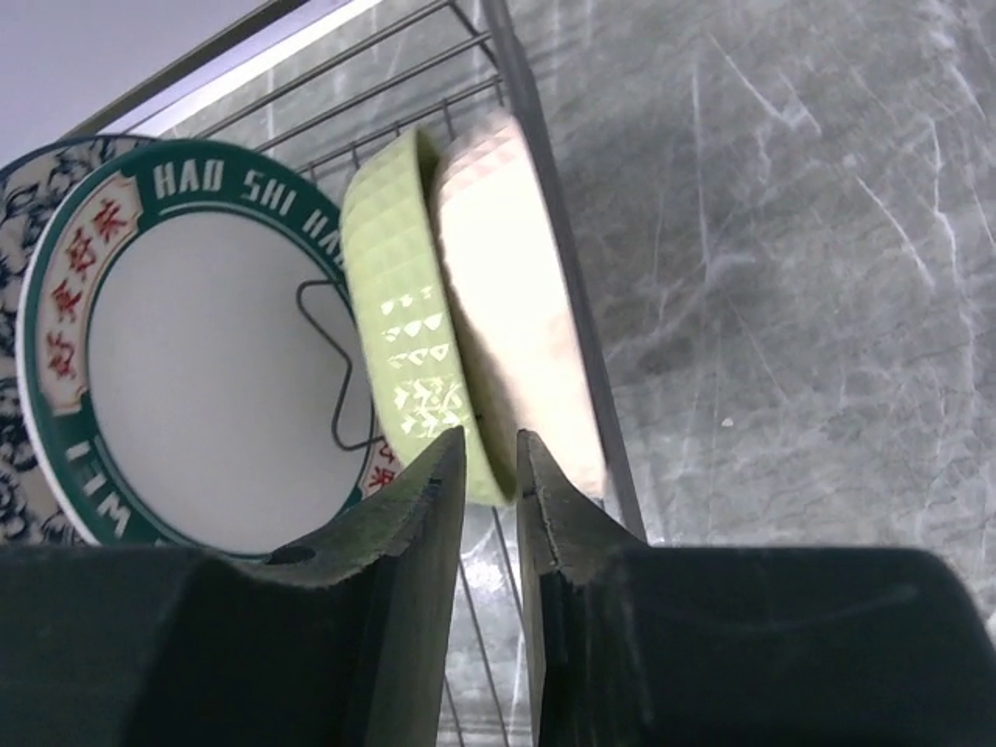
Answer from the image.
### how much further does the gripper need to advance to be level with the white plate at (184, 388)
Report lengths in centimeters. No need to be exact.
approximately 6 centimeters

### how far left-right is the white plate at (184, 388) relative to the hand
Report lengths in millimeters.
120 millimeters left

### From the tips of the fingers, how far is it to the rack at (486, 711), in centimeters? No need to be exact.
approximately 29 centimeters

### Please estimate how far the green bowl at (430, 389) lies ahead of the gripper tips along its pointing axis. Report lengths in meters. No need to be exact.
approximately 0.03 meters

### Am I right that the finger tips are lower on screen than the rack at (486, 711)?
no

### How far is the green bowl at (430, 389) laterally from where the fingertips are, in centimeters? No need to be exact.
2 centimeters left

